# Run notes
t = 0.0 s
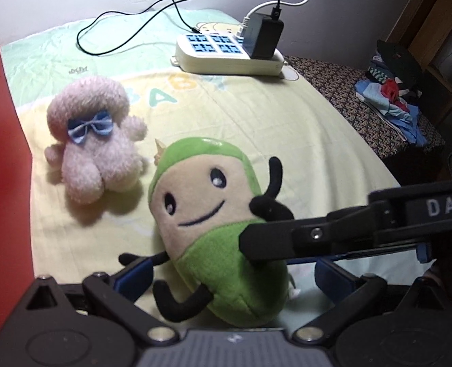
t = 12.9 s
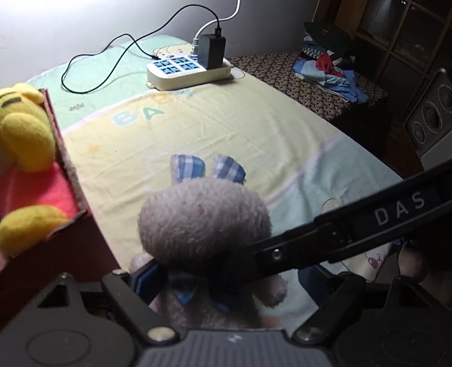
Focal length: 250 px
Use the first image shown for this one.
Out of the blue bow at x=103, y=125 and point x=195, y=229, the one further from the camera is the blue bow at x=103, y=125.
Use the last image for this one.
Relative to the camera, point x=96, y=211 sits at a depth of 0.267 m.
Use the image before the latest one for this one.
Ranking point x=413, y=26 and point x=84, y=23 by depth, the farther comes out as point x=413, y=26.
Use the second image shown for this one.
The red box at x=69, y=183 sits 0.140 m from the camera.
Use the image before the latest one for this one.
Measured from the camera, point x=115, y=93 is 0.195 m away.
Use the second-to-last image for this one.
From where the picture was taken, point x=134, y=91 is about 0.294 m away.
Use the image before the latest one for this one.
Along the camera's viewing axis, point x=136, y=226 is 0.194 m out.
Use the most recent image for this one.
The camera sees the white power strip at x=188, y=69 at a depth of 0.456 m.
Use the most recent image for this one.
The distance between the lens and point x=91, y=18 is 0.487 m.
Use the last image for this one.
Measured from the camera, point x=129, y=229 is 0.260 m away.
